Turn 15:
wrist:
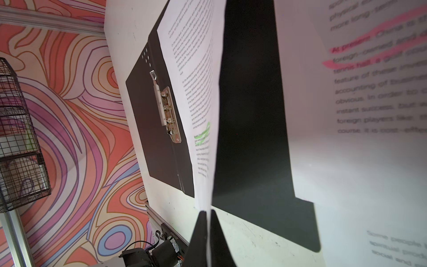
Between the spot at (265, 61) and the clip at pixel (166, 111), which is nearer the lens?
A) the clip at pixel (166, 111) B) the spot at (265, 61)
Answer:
B
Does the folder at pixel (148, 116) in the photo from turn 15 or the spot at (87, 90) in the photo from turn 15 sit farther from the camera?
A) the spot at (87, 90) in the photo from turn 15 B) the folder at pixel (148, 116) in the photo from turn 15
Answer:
A
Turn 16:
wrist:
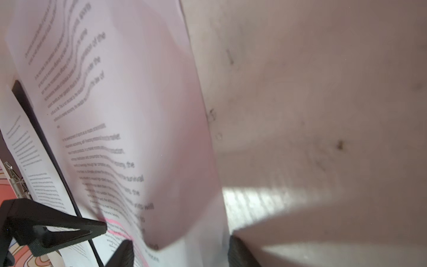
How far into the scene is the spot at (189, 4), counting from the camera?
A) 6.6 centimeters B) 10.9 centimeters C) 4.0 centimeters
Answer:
A
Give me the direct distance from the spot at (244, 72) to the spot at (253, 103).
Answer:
1.0 centimeters
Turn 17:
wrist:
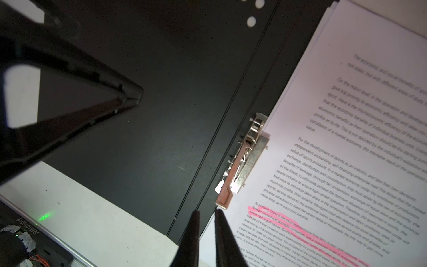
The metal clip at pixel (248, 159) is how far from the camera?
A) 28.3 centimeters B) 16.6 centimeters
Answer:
B
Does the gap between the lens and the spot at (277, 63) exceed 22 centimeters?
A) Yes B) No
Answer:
B
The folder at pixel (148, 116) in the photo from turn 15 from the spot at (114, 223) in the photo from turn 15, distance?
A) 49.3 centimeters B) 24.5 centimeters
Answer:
A
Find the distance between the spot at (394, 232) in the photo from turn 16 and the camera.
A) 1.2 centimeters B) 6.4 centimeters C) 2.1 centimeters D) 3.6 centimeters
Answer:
B
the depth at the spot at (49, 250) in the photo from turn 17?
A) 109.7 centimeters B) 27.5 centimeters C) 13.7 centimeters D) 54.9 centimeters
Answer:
B
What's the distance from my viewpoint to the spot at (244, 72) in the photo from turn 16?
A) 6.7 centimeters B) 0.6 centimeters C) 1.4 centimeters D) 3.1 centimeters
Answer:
A
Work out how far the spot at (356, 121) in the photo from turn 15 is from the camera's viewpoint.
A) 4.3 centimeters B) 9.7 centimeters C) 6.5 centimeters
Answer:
B
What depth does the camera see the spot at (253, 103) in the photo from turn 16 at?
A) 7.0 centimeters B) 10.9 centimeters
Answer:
A
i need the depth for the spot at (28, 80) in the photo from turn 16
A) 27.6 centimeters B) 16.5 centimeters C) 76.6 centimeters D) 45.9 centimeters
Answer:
B
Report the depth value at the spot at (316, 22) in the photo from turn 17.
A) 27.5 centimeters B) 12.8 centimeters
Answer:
B
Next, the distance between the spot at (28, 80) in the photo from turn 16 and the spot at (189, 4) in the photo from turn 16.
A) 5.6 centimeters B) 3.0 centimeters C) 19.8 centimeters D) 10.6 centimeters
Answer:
C
